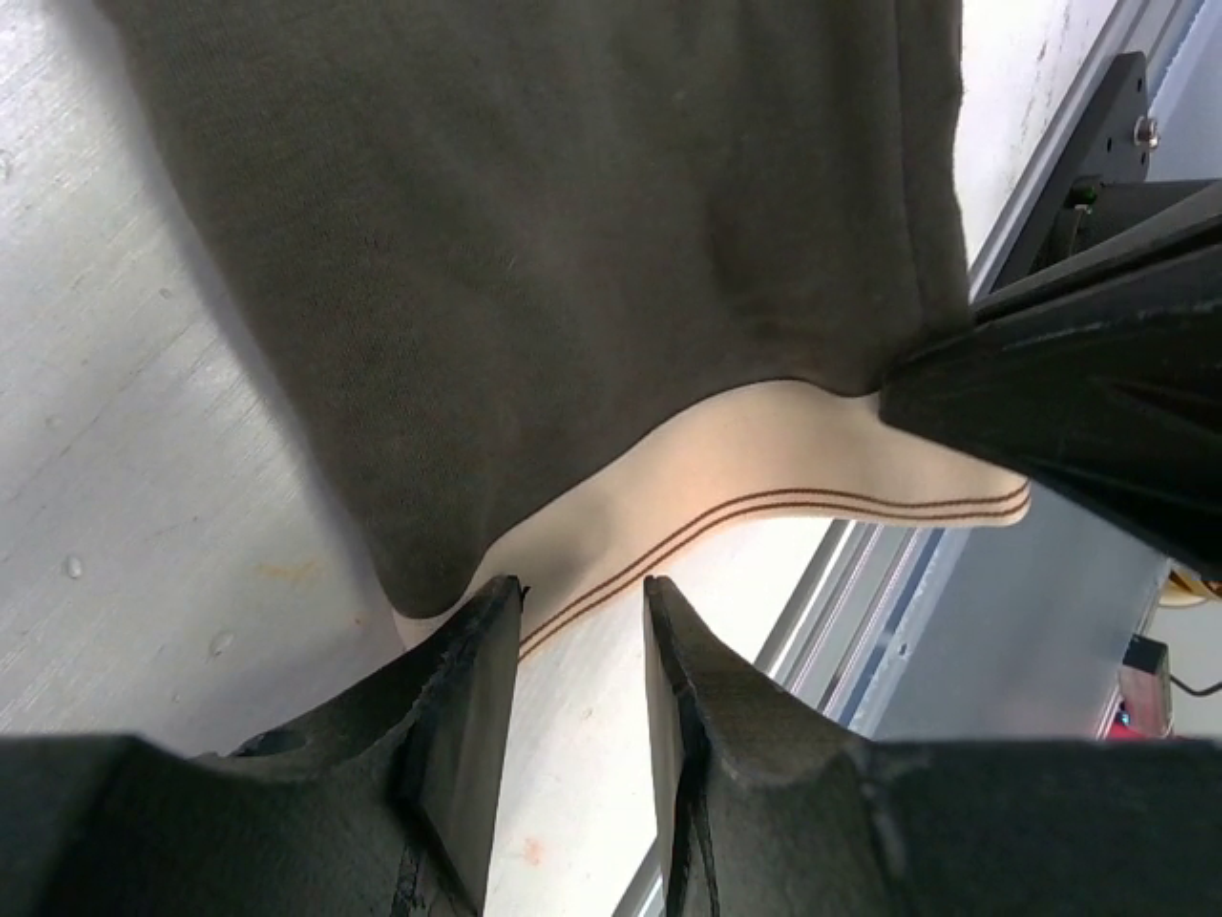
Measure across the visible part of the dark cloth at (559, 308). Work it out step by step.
Real span ~ 11.6 cm
Endpoints: (241, 308), (967, 308)
Span in pixels = 967 - 241 = 726 px
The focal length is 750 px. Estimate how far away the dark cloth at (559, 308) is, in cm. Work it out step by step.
Depth = focal length * real span / span in pixels = 750 * 11.6 / 726 = 12.0 cm
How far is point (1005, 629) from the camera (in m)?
0.39
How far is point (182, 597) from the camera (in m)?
0.11
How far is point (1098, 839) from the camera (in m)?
0.03
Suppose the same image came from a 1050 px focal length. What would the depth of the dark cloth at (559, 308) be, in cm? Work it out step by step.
Depth = focal length * real span / span in pixels = 1050 * 11.6 / 726 = 16.8 cm
